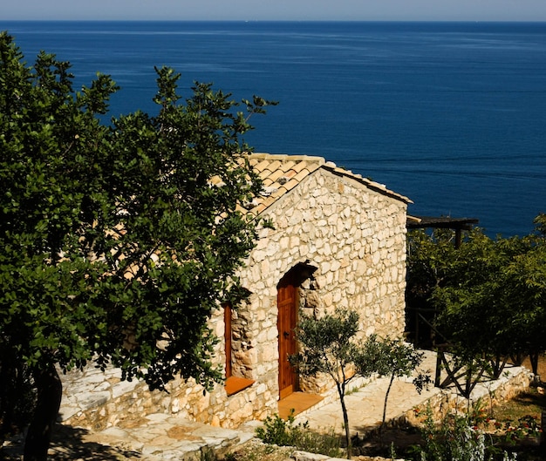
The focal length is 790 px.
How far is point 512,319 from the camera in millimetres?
10234

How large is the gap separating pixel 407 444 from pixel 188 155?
304 inches

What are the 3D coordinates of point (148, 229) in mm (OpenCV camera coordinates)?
(-943, -7, 6031)

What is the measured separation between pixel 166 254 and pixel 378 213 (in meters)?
9.59

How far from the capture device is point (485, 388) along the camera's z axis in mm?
15648

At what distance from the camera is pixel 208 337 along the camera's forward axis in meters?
6.56

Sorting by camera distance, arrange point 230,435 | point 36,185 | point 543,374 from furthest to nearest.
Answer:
point 543,374, point 230,435, point 36,185

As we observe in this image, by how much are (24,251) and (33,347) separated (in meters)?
0.67

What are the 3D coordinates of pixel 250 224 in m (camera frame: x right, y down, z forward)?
(-0.19, -0.05, 6.74)

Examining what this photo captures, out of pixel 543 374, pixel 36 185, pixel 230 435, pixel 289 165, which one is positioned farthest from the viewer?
pixel 543 374

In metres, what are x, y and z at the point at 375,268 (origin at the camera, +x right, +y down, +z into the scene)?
(1.99, 0.75, 15.44)

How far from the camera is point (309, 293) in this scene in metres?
13.8

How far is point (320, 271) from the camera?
13.7m

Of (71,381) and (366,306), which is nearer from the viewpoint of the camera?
(71,381)

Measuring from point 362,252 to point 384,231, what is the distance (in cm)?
93

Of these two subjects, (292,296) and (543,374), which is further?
(543,374)

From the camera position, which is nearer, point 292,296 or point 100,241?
point 100,241

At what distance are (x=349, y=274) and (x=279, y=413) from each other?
296 cm

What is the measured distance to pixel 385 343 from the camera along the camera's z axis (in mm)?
12273

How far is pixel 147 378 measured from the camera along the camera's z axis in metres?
6.60

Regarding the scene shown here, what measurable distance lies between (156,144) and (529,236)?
13.1 metres

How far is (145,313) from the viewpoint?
5.91m

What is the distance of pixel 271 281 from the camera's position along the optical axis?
12.5m
